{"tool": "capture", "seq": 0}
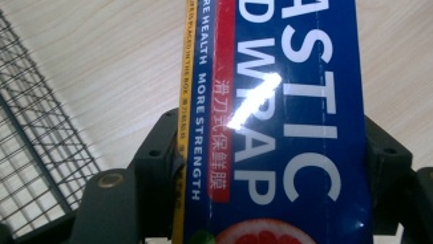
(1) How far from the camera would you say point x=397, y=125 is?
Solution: roughly 0.242 metres
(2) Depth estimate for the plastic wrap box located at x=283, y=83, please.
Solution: roughly 0.078 metres
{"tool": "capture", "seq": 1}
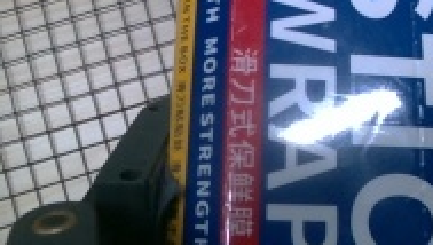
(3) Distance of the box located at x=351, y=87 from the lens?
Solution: roughly 0.075 metres
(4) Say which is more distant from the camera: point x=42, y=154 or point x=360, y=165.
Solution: point x=42, y=154
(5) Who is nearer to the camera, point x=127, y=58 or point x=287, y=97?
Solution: point x=287, y=97
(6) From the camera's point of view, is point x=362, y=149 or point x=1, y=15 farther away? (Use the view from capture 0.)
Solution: point x=1, y=15
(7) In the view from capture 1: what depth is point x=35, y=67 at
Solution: roughly 0.256 metres
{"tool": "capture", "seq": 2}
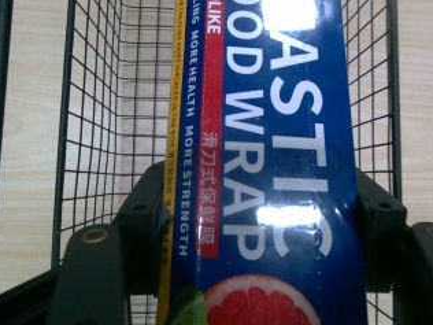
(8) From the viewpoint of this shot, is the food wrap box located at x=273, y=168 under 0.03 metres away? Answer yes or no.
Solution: no
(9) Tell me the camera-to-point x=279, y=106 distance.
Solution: roughly 0.080 metres
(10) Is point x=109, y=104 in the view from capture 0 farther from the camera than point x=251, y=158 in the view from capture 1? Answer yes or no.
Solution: yes
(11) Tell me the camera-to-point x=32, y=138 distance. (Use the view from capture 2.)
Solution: roughly 0.200 metres
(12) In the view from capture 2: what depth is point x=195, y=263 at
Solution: roughly 0.068 metres
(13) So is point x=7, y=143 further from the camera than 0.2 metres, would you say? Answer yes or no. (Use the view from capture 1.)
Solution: yes
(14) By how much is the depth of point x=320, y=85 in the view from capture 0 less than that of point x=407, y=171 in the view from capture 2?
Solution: 0.131 metres
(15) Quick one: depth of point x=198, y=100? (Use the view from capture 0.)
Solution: roughly 0.078 metres
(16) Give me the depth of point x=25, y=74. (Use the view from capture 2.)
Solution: roughly 0.202 metres
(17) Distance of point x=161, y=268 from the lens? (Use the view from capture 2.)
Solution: roughly 0.073 metres
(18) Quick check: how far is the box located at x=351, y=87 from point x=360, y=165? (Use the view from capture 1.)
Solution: roughly 0.012 metres
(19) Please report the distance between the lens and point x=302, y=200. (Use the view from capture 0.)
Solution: roughly 0.071 metres
